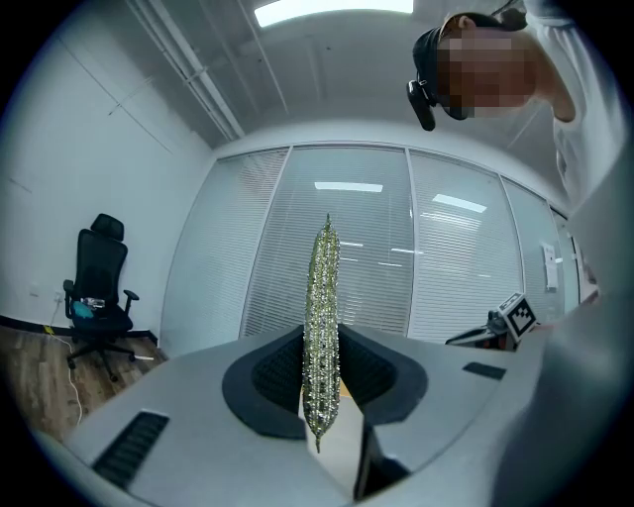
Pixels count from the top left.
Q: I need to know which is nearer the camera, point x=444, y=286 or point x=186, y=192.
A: Point x=444, y=286.
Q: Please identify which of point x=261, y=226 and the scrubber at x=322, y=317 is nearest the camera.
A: The scrubber at x=322, y=317.
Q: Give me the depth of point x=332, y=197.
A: 1110 millimetres.
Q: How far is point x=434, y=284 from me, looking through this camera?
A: 808 millimetres.
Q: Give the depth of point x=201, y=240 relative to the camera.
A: 1239 millimetres.
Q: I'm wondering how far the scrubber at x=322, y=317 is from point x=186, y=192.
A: 2170 millimetres.
